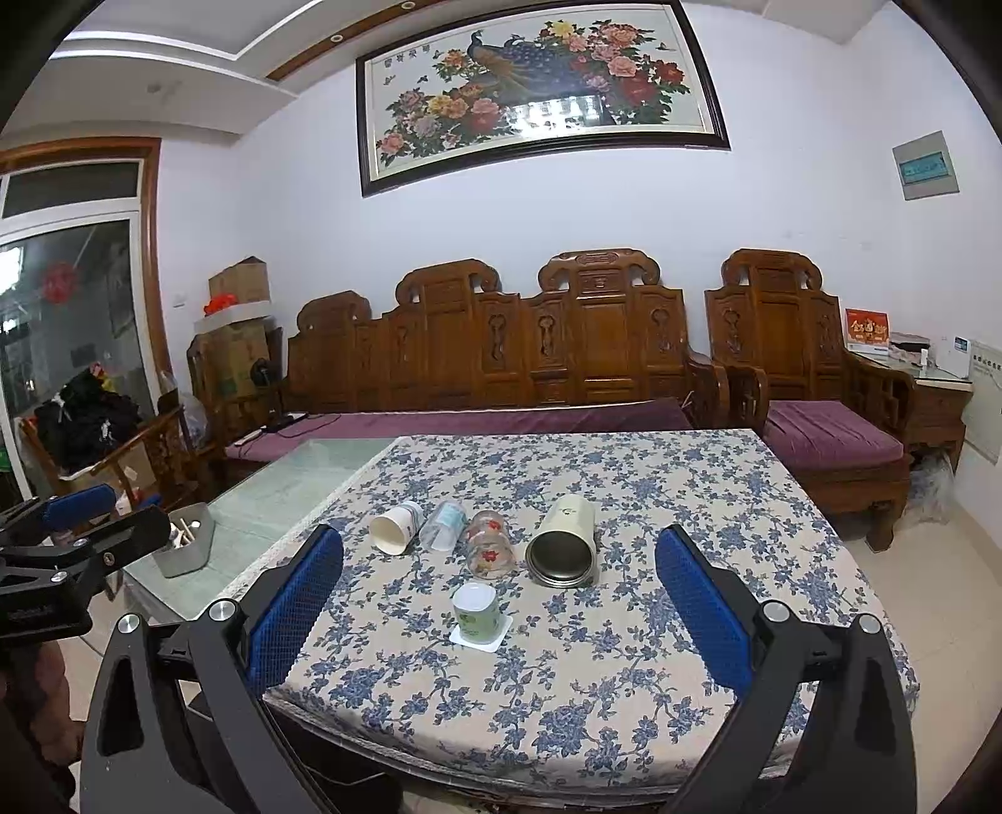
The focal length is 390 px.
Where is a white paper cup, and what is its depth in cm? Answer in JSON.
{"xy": [394, 526], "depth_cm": 57.4}
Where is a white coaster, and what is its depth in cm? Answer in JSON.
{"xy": [506, 625], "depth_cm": 42.4}
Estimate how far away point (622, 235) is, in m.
1.461
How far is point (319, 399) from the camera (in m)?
2.012
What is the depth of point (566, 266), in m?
1.542
